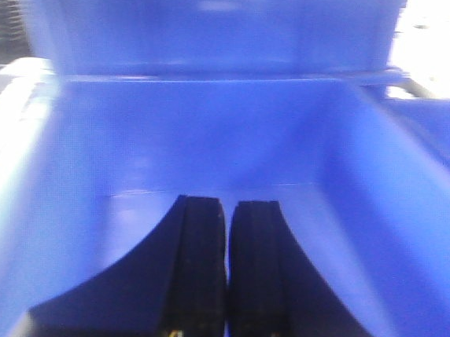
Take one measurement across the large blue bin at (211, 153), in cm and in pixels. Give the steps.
Actual size ≈ 35.5 cm
Endpoints: (1, 153), (434, 153)
Size in pixels = 434 − 1 = 433 px
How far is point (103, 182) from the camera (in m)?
0.50
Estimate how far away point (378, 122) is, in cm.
38.9
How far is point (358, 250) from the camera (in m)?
0.42
